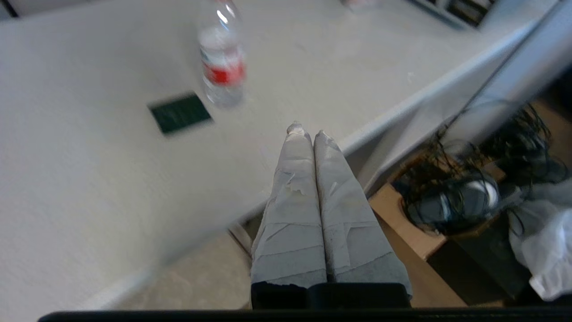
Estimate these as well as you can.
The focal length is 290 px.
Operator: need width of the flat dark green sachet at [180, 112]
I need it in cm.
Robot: approx. 8.4 centimeters
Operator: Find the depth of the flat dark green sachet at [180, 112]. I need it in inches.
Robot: approx. 19.5 inches
